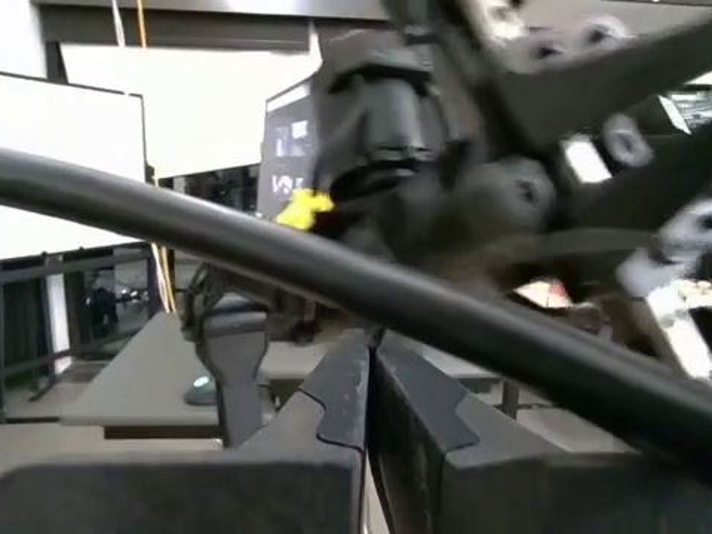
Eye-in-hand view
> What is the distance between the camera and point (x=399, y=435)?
7.7 centimeters from the camera.
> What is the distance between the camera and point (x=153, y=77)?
289.2 centimeters from the camera.
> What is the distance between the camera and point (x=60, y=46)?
278.7 centimeters from the camera.
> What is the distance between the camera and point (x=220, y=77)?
296.9 centimeters from the camera.
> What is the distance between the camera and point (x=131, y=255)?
291.8 centimeters from the camera.
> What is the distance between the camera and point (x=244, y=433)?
48.6 centimeters from the camera.
